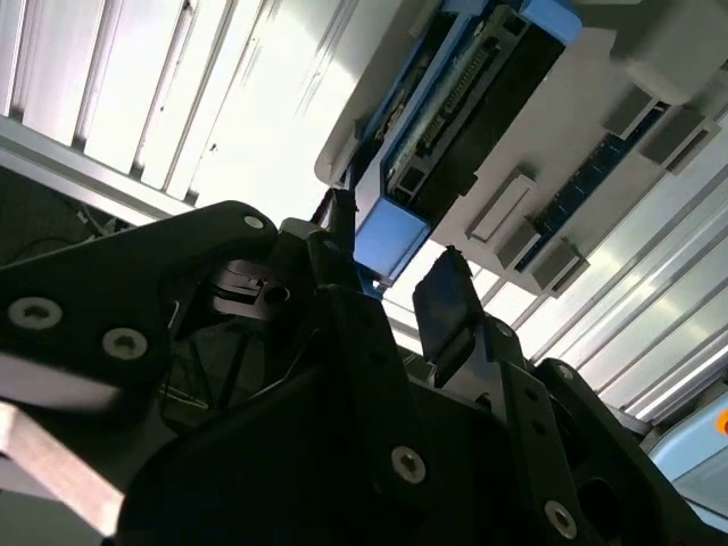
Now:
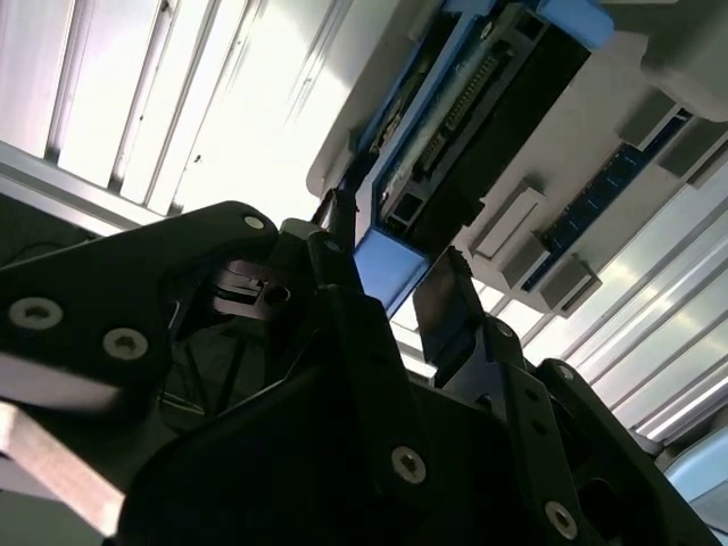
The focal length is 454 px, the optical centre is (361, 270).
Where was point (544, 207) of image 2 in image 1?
[535, 193]
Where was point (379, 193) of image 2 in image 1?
[386, 170]
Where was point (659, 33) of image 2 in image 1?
[626, 31]
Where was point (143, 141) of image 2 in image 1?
[164, 131]
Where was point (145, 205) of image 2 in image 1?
[163, 190]
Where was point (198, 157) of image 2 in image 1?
[214, 146]
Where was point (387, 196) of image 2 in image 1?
[393, 171]
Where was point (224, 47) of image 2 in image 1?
[240, 43]
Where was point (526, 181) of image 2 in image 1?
[518, 169]
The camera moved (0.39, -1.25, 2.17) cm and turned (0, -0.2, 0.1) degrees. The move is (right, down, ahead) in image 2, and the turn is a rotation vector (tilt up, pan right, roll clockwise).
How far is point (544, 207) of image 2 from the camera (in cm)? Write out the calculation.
Match in image 1: (535, 193)
Lens distortion: small
With the camera's turn undone = (535, 193) rotated by (0, 0.2, -0.1) degrees = (537, 193)
Shift in y = 193 − 207 = -14 px
Pixels from centre = 193 − 270 = -77 px
Depth = (focal length × move down − pixels from centre × move ahead) ÷ shift = (454 × (-1.25) − (-77) × 2.17) ÷ (-14) = (-567.5 − (-167.09)) ÷ (-14) = -400.41 ÷ (-14) = 28.6 cm
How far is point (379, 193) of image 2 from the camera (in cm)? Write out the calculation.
Match in image 1: (386, 170)
Lens distortion: small
With the camera's turn undone = (386, 170) rotated by (0, 0.2, -0.1) degrees = (387, 170)
Shift in y = 170 − 193 = -23 px
Pixels from centre = 170 − 270 = -100 px
Depth = (focal length × move down − pixels from centre × move ahead) ÷ shift = (454 × (-1.25) − (-100) × 2.17) ÷ (-23) = (-567.5 − (-217)) ÷ (-23) = -350.5 ÷ (-23) = 15.2 cm
